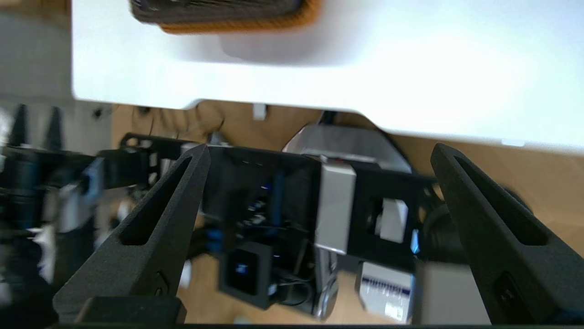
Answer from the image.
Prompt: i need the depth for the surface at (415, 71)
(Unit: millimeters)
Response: Depth: 408 mm.

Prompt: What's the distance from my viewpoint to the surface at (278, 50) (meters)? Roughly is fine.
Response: 0.50 m or so.

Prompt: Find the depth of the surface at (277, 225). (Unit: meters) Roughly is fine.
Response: 0.52 m from the camera.

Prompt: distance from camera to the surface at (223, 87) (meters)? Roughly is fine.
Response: Somewhere near 0.56 m.

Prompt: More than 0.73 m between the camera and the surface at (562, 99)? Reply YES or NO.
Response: NO

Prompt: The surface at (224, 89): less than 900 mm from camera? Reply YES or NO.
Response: YES

